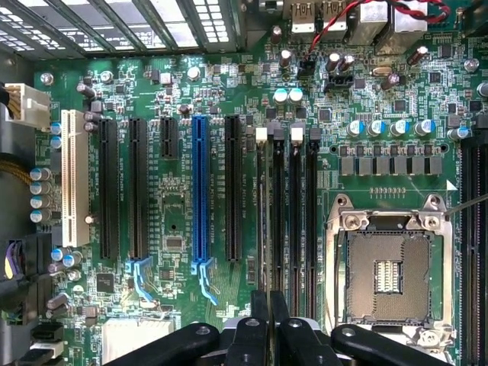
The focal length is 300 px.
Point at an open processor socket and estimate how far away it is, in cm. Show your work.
Position in the image: (385, 274)
Edges: (325, 278), (451, 277)
Span in the image = √((451 - 325)² + (278 - 277)²) = 126 px
True span ≈ 7.7 cm
Distance from the camera = focal length × true span / span in the image = 300 × 7.7 / 126 = 18.3 cm
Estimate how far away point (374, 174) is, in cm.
18.3
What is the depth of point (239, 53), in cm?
19.2
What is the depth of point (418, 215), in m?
0.18
